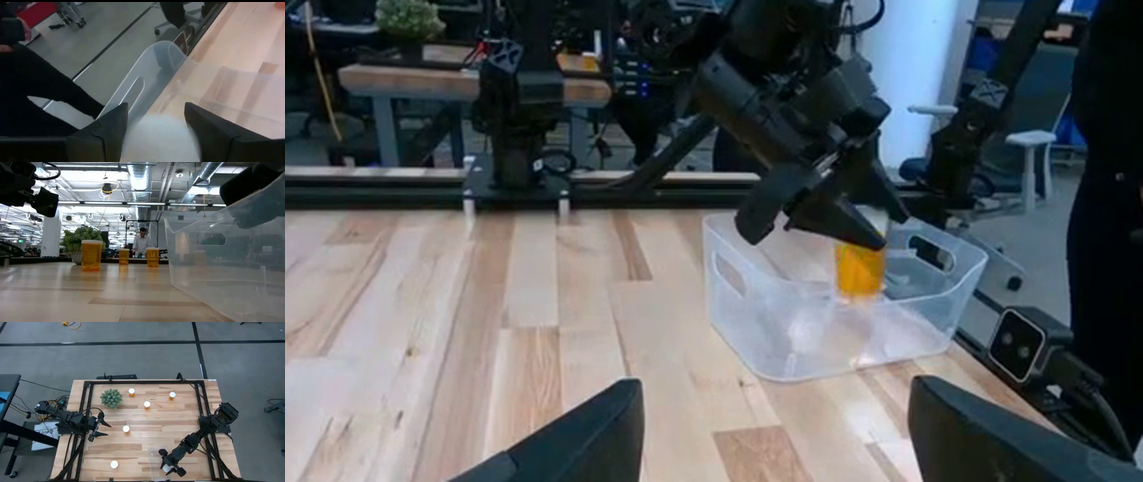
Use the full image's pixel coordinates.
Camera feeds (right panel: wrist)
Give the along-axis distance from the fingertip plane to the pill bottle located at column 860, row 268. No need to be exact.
approximately 36cm
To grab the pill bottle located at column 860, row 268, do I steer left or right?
right
